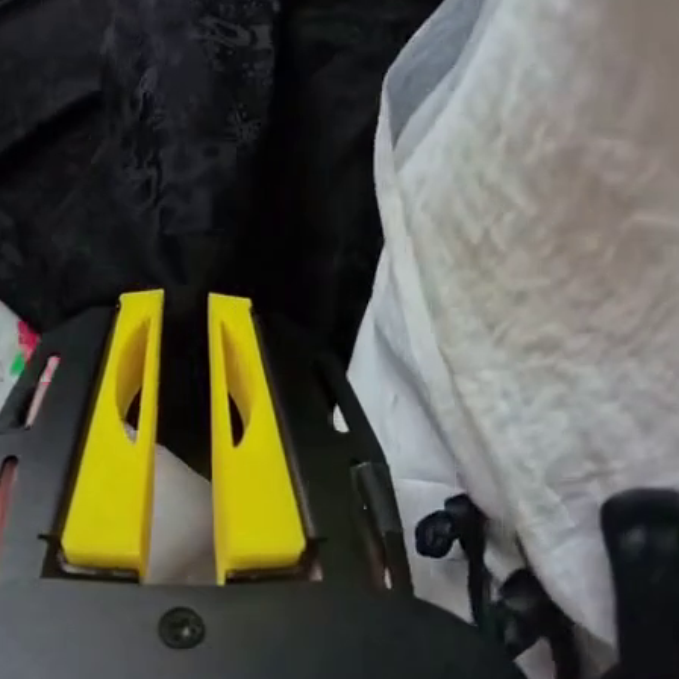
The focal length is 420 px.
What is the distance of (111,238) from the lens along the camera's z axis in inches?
10.35

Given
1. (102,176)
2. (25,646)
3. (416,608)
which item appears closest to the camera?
(25,646)

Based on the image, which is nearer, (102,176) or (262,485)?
(262,485)

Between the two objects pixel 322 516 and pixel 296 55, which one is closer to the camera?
pixel 322 516

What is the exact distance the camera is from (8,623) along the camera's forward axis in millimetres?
37

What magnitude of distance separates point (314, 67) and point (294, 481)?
0.315 metres

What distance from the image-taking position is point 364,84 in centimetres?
29.4

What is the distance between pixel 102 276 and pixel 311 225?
6.00 inches

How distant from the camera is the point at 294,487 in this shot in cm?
7.6

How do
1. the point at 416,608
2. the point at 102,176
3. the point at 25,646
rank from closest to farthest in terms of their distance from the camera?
the point at 25,646 < the point at 416,608 < the point at 102,176

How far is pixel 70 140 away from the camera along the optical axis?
258 mm

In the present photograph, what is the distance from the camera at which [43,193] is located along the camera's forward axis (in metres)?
0.254

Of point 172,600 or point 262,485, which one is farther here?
point 262,485

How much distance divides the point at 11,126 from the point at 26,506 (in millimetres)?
347

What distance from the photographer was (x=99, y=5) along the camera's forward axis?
26.0 centimetres

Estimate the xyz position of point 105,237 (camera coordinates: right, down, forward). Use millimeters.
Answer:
(-163, -73, 262)

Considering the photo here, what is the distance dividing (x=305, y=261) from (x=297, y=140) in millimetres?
90

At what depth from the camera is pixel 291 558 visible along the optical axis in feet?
0.217

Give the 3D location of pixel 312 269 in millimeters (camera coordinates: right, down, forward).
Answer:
(-17, -47, 286)

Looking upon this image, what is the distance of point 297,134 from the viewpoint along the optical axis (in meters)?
0.287

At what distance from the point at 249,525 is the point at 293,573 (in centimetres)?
1.1

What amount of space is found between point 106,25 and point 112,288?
24.6 cm

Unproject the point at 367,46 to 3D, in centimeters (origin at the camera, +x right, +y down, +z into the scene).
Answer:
(3.8, -22.9, 29.6)
